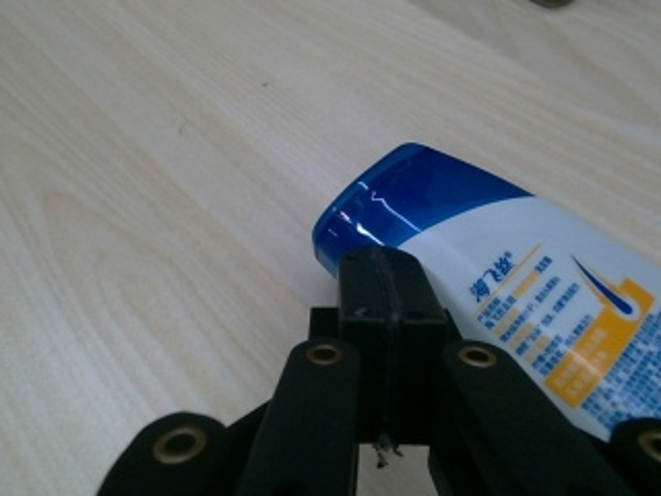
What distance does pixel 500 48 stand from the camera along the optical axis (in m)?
0.18

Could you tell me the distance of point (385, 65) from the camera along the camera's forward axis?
17.9cm

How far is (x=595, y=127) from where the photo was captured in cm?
15.9

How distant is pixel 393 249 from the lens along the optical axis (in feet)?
0.36

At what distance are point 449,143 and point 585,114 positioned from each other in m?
0.05

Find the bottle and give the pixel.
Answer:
(554, 300)

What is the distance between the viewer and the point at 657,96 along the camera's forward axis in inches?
6.39

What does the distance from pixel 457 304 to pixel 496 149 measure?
0.08m

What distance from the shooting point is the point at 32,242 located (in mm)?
159

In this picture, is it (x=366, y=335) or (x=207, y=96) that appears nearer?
(x=366, y=335)

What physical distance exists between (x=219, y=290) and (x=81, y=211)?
0.06 m

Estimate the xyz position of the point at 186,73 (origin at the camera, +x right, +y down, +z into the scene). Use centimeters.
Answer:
(-6.0, -7.3, 18.7)

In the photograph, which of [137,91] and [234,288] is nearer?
[234,288]

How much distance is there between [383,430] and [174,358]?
81 millimetres

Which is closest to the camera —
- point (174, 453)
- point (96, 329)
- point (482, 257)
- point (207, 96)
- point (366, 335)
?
point (174, 453)

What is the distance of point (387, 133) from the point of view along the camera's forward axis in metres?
0.17

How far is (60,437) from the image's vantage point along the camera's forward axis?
0.426 feet

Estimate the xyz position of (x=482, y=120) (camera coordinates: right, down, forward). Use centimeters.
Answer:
(5.5, -4.6, 16.4)
